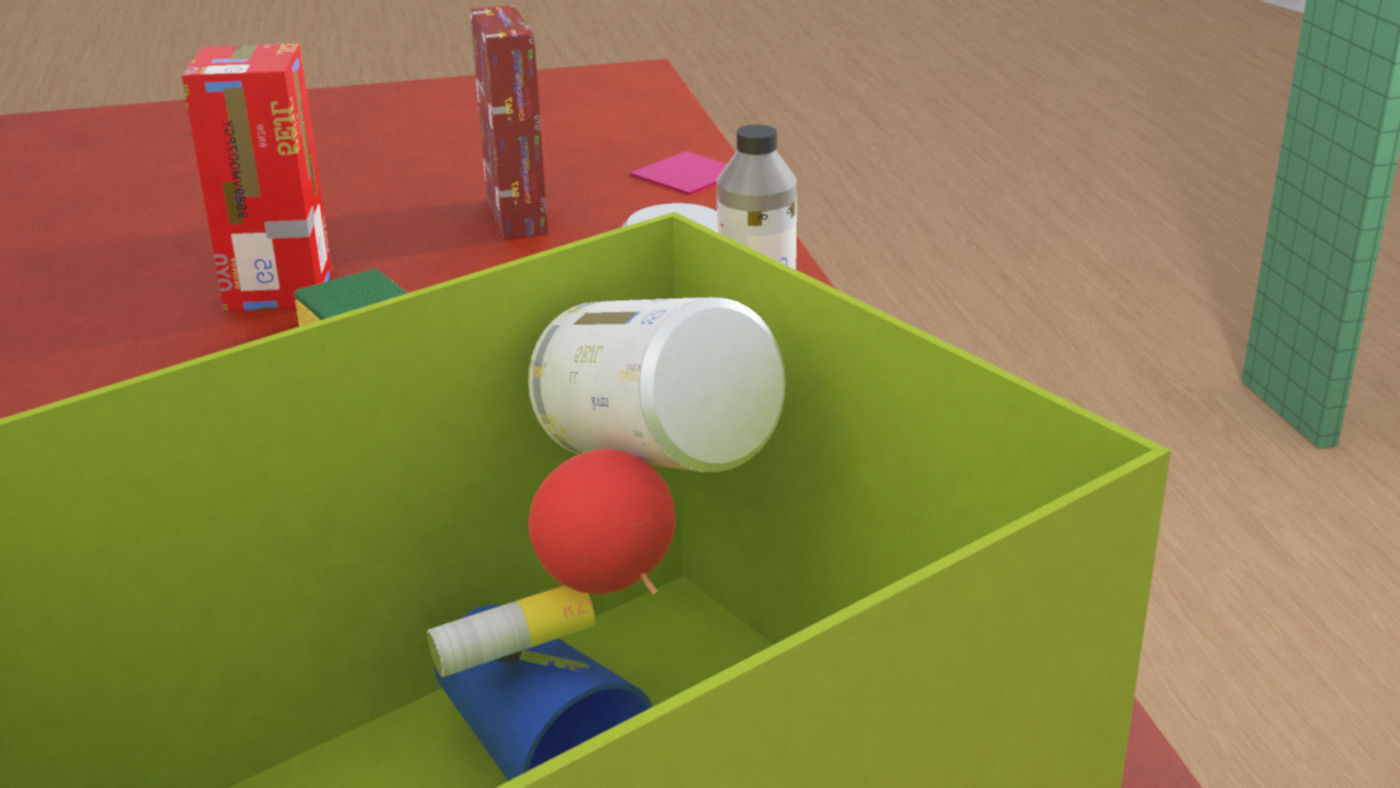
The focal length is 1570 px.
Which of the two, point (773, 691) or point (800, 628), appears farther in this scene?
point (800, 628)

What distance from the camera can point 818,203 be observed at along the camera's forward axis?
328.4 cm

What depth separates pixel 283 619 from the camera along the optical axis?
0.719 meters

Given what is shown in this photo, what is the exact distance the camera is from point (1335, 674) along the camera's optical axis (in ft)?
6.290

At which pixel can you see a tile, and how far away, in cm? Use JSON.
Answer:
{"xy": [682, 172], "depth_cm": 143.2}

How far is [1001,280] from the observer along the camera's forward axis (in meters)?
2.934

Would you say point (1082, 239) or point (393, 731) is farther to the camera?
point (1082, 239)

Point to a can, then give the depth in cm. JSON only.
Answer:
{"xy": [660, 381], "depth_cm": 64.5}

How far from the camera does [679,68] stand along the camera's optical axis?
412.7cm

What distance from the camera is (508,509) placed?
2.556 ft

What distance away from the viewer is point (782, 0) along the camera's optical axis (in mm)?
4705

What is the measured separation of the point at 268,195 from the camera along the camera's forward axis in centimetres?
115.5

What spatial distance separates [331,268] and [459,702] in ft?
2.012

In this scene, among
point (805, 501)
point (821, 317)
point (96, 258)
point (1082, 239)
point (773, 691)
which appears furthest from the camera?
point (1082, 239)

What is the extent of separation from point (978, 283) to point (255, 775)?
233.3 cm

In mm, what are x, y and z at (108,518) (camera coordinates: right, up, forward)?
(-244, -51, 645)

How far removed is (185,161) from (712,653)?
35.69 inches

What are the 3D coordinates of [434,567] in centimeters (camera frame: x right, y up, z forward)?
(-12.9, -8.5, 76.4)

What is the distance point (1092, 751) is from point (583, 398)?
258 mm
